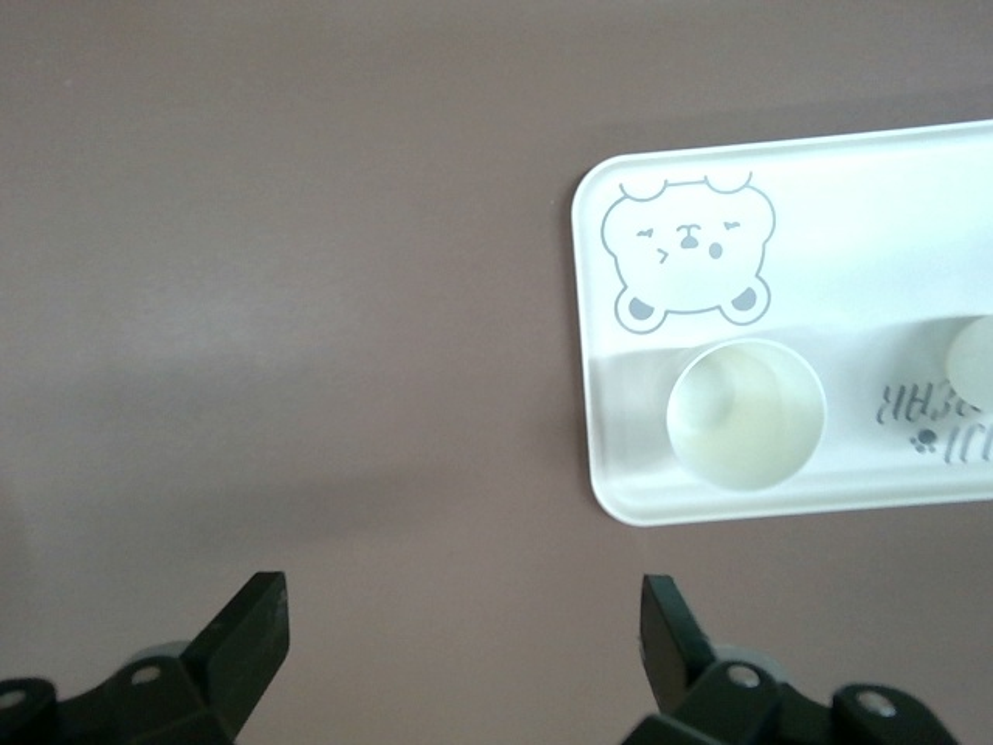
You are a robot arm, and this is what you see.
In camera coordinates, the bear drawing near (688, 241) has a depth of 36 centimetres.
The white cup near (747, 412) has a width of 9 centimetres.
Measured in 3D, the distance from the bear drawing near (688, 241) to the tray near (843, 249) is 9 centimetres.
